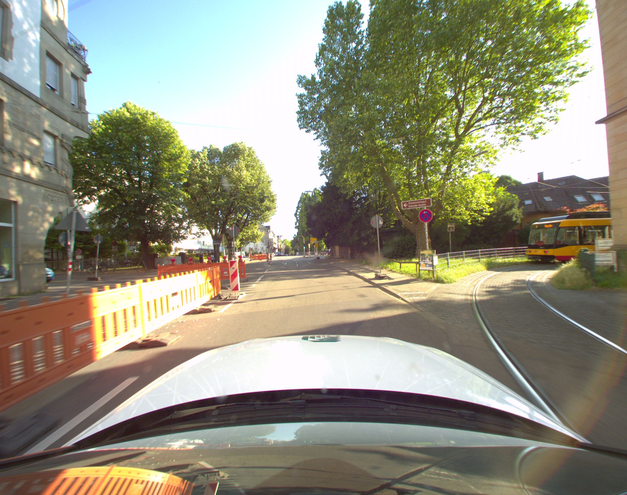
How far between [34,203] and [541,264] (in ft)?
88.6

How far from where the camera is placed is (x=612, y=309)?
472 centimetres

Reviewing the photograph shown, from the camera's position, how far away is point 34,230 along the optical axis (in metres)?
10.2

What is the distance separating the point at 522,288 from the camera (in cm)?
740

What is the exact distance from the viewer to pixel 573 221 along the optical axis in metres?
15.5

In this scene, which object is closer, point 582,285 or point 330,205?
point 582,285

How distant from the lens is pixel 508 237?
26.3 metres

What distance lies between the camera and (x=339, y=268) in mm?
18032

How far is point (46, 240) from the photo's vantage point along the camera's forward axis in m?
10.7

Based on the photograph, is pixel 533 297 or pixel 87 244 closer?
pixel 533 297

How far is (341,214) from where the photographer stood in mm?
27040

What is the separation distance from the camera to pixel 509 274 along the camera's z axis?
424 inches

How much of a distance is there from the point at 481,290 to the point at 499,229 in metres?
21.7

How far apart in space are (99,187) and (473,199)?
105ft

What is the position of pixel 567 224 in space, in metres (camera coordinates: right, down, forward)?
(16.51, -1.43, 15.51)

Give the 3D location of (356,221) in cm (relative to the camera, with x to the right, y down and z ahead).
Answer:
(513, -322, 3120)

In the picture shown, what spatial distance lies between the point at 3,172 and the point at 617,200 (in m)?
23.8

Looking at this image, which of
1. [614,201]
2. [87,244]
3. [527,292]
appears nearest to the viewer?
[527,292]

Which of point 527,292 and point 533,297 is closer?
point 533,297

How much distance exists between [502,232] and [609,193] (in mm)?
15775

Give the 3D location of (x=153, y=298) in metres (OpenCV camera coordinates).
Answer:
(-3.14, 0.98, 4.49)

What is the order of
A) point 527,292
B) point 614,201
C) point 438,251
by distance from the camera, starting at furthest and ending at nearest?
point 438,251
point 614,201
point 527,292

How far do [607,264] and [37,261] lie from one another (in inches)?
909
